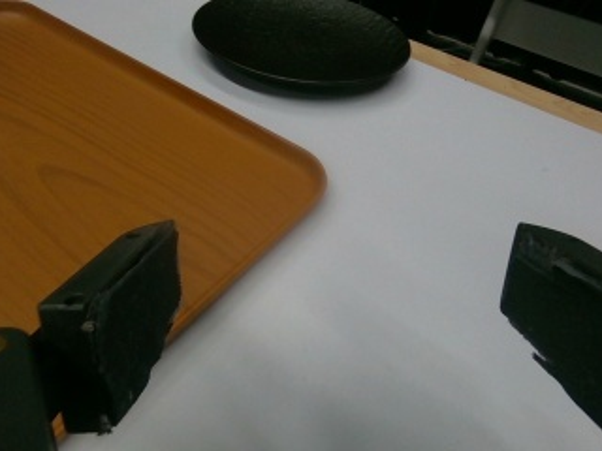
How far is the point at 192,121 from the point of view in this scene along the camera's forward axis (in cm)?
30.4

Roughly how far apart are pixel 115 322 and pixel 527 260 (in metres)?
0.081

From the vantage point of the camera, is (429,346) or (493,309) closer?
(429,346)

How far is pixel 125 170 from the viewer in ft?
0.860

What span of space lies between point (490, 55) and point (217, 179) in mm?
2037

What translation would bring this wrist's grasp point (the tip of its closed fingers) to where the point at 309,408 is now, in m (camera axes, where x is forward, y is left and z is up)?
(0.067, 0.005, -0.072)

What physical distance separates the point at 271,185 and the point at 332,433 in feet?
0.499

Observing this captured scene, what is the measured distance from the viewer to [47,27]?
14.55 inches

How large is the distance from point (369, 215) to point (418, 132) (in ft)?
0.369

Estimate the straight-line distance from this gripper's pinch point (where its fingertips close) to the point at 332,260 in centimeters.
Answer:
12.5

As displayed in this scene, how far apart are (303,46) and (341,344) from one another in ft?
1.003

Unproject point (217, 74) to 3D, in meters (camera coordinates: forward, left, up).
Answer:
(0.361, 0.074, 0.134)

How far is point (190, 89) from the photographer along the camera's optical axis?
34.1 centimetres

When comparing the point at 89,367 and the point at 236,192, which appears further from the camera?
the point at 236,192

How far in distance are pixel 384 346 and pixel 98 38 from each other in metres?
0.376

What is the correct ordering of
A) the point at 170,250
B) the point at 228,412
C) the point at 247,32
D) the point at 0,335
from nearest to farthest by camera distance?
the point at 0,335 < the point at 170,250 < the point at 228,412 < the point at 247,32

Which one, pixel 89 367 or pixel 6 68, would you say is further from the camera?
pixel 6 68

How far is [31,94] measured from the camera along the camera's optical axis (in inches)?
11.96

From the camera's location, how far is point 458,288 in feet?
0.766

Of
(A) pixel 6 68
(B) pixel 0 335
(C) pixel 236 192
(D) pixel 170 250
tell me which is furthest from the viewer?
(A) pixel 6 68

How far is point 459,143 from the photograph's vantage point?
331 millimetres

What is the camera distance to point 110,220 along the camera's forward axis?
23.3 centimetres

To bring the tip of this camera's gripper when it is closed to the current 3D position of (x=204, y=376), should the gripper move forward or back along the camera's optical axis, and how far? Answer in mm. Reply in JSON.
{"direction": "forward", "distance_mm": 70}

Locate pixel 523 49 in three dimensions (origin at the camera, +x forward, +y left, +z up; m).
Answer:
(1.903, -1.043, 0.823)

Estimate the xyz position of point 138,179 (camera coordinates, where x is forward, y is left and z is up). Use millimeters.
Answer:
(258, 103, 29)

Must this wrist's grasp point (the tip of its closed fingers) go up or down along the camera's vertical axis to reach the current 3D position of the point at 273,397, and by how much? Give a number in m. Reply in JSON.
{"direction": "down", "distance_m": 0.068}

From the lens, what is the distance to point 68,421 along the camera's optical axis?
2.68 inches
